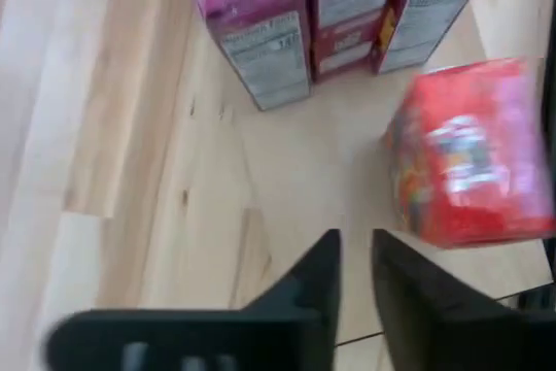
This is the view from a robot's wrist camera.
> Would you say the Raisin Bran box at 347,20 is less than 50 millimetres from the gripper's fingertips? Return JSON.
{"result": false}
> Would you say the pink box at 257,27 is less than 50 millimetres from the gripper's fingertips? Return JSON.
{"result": false}
